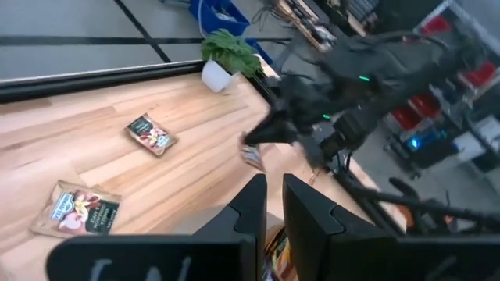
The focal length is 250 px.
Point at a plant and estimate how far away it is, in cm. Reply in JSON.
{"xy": [224, 48], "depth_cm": 53.5}
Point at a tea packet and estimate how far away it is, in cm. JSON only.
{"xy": [79, 213], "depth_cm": 30.2}
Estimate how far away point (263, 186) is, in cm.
9.0
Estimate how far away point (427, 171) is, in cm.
390.5
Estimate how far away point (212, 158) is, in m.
0.488
